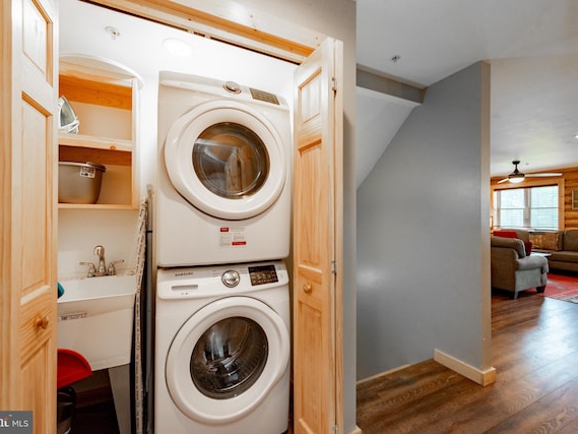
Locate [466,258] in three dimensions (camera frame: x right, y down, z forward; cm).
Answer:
(137, 32, 209)

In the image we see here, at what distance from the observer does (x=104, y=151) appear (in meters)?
1.72

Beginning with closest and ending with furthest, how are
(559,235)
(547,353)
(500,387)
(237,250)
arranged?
(237,250)
(500,387)
(547,353)
(559,235)

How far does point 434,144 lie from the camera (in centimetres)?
236

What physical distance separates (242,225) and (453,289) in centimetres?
188

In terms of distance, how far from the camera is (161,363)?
1.16 meters

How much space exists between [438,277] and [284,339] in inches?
65.7

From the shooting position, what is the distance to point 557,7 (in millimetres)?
1441

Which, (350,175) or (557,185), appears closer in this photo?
(350,175)

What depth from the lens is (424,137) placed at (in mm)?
2467

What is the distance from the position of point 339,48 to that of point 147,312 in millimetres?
1634

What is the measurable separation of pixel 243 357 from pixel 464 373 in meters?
1.83

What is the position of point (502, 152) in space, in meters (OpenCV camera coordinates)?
(3.84, -1.15, 4.87)

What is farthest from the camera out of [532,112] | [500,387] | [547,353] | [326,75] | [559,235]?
[559,235]

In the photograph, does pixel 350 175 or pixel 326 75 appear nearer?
pixel 326 75

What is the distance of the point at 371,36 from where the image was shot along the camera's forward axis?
172cm

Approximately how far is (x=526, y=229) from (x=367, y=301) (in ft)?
23.4

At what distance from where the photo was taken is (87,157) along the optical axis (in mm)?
1730

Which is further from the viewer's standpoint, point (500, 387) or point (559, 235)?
point (559, 235)

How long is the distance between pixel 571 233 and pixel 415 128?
21.0ft

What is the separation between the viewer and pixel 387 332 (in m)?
3.09

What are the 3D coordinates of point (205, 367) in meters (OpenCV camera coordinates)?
(-0.41, 0.74, 1.32)

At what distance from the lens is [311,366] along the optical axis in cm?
128
